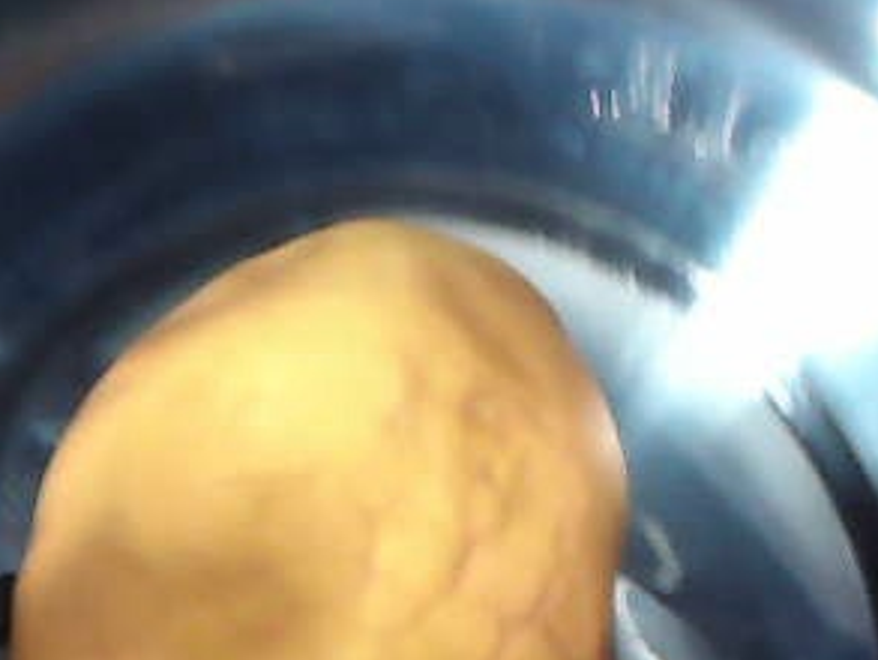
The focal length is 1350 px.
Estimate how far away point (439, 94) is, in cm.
16.8
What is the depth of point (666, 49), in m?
0.156
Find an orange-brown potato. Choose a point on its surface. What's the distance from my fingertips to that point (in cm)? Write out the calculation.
Where the fingertips would meet: at (307, 610), depth ≈ 13.4 cm
Orange-brown potato: at (322, 562), depth ≈ 9.8 cm
Ahead = object depth - fingertip depth = 9.8 - 13.4 = -3.6 cm
Right of the fingertips ≈ 0.1 cm
Down from the fingertips ≈ -1.0 cm
Straight-line distance = √(ahead² + right² + down²) = √((-3.6)² + 0.1² + (-1.0)²) = 3.7 cm
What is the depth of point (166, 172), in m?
0.178
